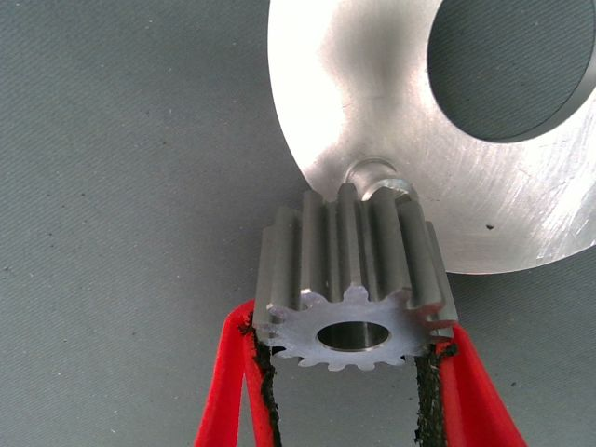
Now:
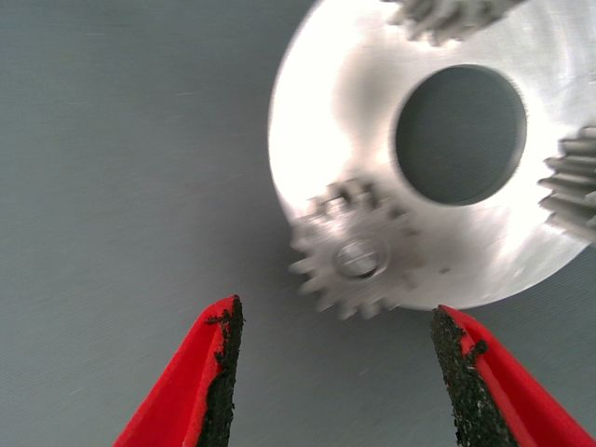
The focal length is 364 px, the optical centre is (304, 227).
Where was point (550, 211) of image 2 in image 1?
out of view
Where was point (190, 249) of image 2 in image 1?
[171, 210]
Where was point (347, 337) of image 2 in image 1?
hidden
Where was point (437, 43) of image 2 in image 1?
out of view
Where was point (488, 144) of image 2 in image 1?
[554, 57]
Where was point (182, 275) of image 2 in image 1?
[163, 243]
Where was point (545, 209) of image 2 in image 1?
out of view
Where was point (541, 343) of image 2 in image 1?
out of view
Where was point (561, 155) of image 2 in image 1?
out of view
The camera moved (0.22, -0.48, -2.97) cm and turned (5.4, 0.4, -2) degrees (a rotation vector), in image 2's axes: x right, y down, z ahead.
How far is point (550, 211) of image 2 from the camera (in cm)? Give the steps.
Same point in image 1: out of view, so can't triangulate
Estimated depth ≈ 13.2 cm
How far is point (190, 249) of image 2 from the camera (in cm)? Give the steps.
Same point in image 1: (171, 210)
Lens distortion: small
Corrected for the turn = (171, 210) rotated by (-5.4, -0.4, 2) degrees = (168, 240)
Disparity in x = 168 - 190 = -22 px
Pixels from centre = 168 - 304 = -136 px
Depth = (focal length * move right - pixels from centre * move ahead) / disparity = (364 * 0.22 - (-136) * (-2.97)) / (-22) = (80.08 - 403.92) / (-22) = -323.84 / (-22) = 14.7 cm
